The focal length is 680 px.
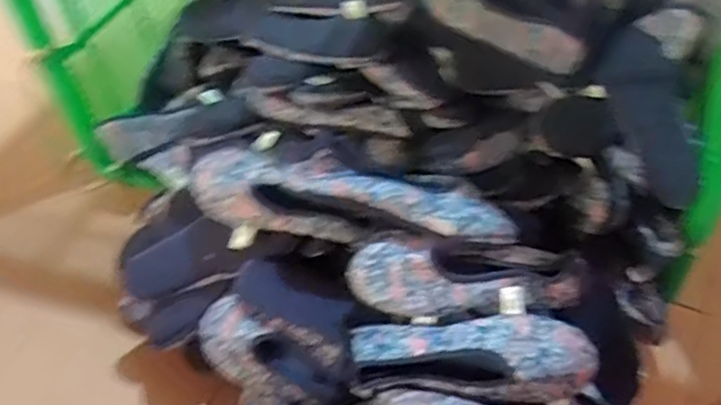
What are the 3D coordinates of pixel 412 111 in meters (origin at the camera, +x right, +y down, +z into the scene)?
(0.072, -0.128, 0.941)

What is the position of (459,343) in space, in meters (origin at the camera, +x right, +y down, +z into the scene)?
(0.104, 0.148, 0.714)

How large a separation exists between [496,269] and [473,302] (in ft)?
0.157

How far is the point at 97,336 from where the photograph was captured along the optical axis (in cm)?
104.6

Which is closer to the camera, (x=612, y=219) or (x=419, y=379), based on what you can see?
(x=419, y=379)

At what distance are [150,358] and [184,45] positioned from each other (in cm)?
55.3

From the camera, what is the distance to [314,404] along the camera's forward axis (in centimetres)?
81.1

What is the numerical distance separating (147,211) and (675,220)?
0.767 meters

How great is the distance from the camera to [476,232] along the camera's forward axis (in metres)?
0.745

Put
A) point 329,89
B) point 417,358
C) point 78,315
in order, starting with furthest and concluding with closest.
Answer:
point 78,315, point 329,89, point 417,358

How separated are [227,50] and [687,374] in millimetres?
896

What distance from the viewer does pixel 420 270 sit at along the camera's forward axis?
0.746m

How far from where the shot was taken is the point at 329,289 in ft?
2.772

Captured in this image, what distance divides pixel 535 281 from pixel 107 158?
31.37 inches

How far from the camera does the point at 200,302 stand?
2.950 feet

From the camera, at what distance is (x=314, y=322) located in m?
0.813

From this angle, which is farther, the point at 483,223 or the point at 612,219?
the point at 612,219

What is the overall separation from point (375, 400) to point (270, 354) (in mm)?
154

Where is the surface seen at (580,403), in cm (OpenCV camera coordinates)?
(24.5, 22.4, 75.3)

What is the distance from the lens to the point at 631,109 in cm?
96.1

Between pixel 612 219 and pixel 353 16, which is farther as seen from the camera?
pixel 353 16

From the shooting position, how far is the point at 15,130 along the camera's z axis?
54.04 inches

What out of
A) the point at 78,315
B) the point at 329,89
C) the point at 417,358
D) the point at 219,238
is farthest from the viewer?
the point at 78,315
